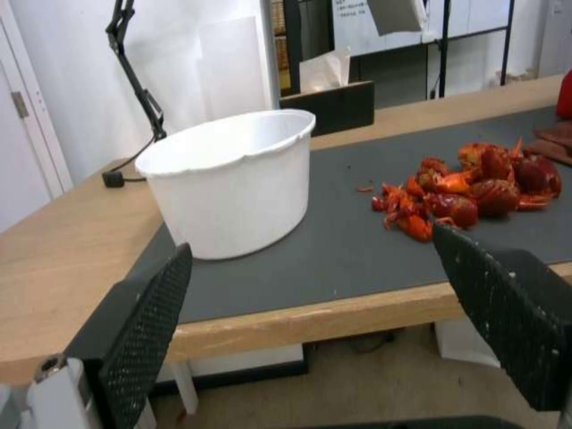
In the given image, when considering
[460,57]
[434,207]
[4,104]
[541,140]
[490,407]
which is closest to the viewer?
[434,207]

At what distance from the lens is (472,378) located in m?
1.032

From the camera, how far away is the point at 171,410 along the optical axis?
1.060 m

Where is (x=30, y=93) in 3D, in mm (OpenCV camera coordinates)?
(-621, -221, 696)

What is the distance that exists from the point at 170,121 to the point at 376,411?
0.978 metres

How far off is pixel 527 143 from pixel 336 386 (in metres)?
0.843

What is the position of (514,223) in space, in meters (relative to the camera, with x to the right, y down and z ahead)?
(0.239, 0.007, 0.303)

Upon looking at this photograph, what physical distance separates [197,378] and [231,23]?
93.6cm

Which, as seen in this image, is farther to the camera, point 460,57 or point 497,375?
point 460,57

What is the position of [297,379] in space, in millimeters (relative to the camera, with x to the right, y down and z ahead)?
(41, 467, 1094)

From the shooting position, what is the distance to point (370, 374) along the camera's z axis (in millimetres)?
1081

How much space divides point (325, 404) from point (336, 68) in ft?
2.726

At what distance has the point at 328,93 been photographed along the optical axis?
0.708 metres

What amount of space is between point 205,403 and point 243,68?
2.912 ft

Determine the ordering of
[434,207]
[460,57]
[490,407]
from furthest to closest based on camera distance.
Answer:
[460,57] → [490,407] → [434,207]

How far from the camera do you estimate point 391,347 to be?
3.771 ft

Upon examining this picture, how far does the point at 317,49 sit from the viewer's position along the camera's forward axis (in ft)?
8.751

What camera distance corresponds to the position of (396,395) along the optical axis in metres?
1.020

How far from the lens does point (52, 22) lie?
76.3 centimetres

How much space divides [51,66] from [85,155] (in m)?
0.197

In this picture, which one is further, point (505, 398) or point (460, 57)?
point (460, 57)

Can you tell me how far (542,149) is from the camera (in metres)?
0.415

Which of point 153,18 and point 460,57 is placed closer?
point 153,18
